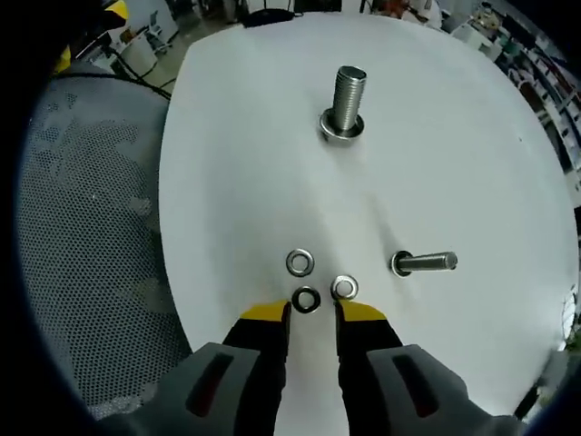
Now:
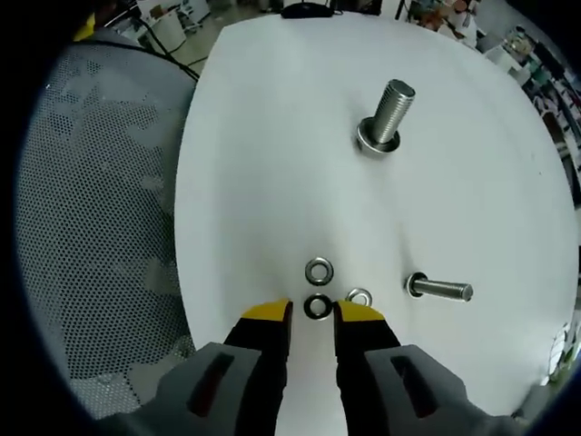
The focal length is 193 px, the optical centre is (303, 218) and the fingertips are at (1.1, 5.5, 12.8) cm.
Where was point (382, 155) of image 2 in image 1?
[349, 142]
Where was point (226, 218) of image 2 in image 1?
[208, 224]
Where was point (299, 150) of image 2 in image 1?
[267, 150]
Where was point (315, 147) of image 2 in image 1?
[282, 145]
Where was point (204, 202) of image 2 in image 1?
[186, 213]
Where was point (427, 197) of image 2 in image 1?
[400, 175]
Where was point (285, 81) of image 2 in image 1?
[249, 86]
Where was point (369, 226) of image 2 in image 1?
[344, 212]
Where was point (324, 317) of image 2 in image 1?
[313, 309]
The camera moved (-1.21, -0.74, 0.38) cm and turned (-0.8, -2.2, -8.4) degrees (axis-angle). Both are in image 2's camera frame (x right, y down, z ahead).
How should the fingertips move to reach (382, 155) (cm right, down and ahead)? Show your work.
Same point in image 1: (349, 142)
Lens distortion: too large to triangulate
Depth ≈ 13.7 cm
Right of the camera ≈ 6.3 cm
Down from the camera ≈ -4.9 cm
From the fingertips = (right, down, depth) − fingertips = (6.3, -4.9, 13.7) − (1.1, 5.5, 12.8) = (5.2, -10.4, 0.9) cm
Is that point where the fingertips would close? no
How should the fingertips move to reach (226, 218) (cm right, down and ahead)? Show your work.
Same point in image 1: (208, 224)
Lens distortion: too large to triangulate
Depth ≈ 14.0 cm
Right of the camera ≈ -5.9 cm
Down from the camera ≈ 0.0 cm
From the fingertips = (right, down, depth) − fingertips = (-5.9, 0.0, 14.0) − (1.1, 5.5, 12.8) = (-7.0, -5.5, 1.2) cm
Is that point where the fingertips would close? no
